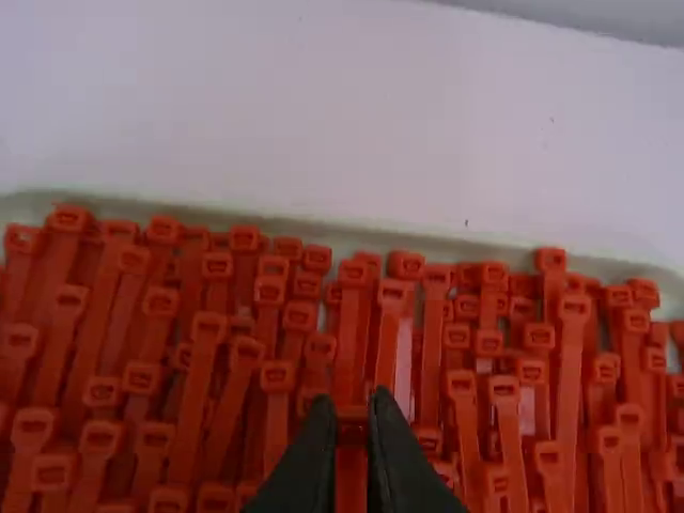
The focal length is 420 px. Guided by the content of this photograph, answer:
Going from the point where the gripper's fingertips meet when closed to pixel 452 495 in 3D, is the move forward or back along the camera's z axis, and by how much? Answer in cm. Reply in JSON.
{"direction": "back", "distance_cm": 4.0}

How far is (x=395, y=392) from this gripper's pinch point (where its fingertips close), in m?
0.034

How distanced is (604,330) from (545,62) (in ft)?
0.409

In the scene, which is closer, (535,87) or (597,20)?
(535,87)

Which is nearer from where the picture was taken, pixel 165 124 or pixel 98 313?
pixel 98 313

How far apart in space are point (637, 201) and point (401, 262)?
0.116 m

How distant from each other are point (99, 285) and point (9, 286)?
0.024 metres

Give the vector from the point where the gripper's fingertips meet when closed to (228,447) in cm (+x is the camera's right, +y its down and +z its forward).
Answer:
(-3.4, 1.6, 1.8)

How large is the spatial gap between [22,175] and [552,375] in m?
0.182

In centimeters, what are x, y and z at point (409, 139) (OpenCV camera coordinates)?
(2.3, -4.8, 16.6)

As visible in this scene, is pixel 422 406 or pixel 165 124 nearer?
pixel 422 406

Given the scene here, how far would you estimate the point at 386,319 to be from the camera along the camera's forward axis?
12.9cm

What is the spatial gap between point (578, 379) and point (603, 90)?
0.141m

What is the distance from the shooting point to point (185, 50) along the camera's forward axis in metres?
0.161

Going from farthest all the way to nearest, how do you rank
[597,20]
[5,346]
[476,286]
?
[597,20] → [476,286] → [5,346]

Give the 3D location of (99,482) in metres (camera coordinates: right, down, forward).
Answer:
(-0.063, 0.055, 0.103)

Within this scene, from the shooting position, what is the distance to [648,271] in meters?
0.152

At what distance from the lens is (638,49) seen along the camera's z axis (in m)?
0.206

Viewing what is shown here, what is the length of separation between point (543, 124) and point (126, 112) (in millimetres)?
167

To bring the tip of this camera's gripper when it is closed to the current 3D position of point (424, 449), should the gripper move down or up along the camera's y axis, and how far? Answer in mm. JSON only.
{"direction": "down", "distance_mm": 21}

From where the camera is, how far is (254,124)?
0.156m

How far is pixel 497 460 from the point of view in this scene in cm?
12.0

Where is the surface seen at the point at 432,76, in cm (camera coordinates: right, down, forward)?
(3.5, -7.9, 17.8)

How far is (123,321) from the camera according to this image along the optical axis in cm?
11.8

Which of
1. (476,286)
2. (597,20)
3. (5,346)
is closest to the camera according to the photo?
(5,346)

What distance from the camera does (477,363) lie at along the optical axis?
130 mm

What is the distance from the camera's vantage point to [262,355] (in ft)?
0.390
